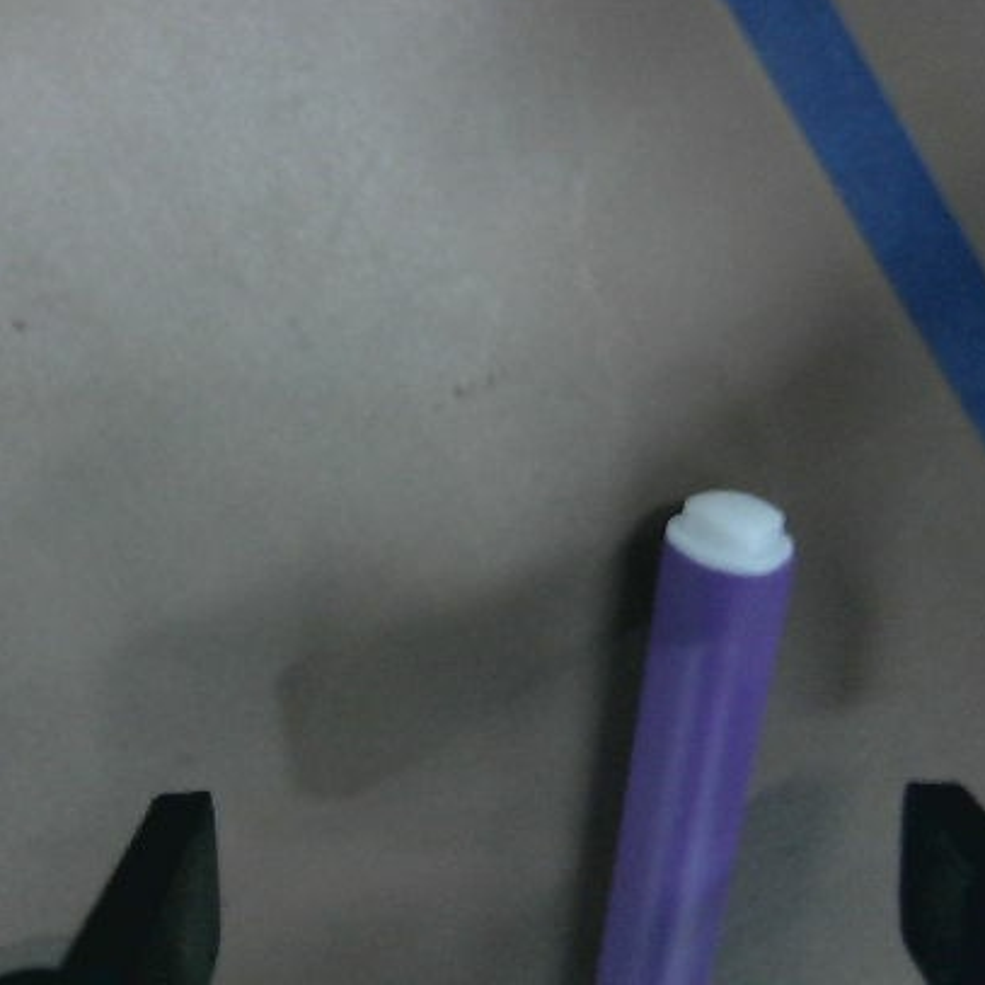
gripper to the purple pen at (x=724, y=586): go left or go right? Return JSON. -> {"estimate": "right"}
